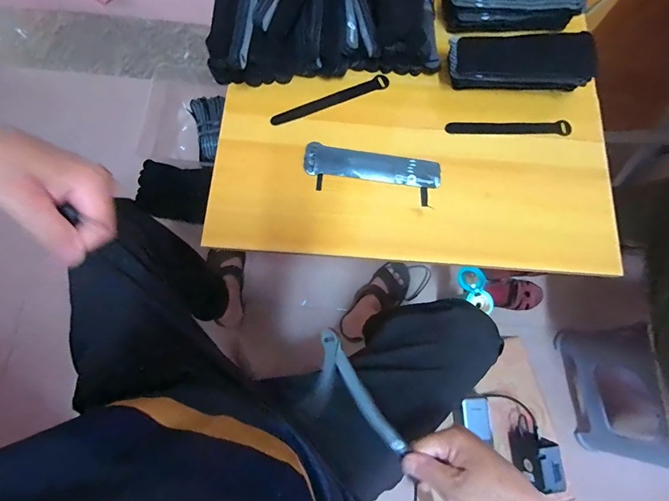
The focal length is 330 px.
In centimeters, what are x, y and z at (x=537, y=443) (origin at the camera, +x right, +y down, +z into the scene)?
(37.4, 35.7, 61.3)

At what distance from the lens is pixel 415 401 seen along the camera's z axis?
446mm

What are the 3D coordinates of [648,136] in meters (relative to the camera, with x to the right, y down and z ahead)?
(0.680, -0.247, 0.722)

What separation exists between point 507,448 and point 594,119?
23.94 inches

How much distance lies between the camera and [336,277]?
92.6cm

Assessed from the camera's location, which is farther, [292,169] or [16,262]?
[16,262]

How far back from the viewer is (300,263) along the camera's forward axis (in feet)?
2.992

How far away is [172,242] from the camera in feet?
1.949

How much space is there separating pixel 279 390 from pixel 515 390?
495mm

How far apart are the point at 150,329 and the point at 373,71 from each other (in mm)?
546

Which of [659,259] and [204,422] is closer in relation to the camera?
[204,422]

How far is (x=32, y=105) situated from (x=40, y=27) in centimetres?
24.6

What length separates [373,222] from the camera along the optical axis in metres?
0.479

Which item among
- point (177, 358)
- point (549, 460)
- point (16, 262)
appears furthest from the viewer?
point (16, 262)

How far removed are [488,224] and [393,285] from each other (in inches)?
17.70

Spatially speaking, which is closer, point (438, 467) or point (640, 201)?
point (438, 467)

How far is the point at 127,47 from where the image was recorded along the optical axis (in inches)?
41.92

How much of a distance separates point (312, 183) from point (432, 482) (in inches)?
15.59

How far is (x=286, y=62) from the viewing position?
50.9 centimetres

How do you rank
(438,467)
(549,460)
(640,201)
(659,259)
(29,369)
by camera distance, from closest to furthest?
(438,467) → (549,460) → (659,259) → (640,201) → (29,369)

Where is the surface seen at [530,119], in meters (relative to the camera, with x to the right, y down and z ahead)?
(0.307, -0.205, 0.521)

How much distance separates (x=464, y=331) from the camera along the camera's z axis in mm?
460

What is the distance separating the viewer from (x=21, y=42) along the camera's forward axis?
106.9 cm
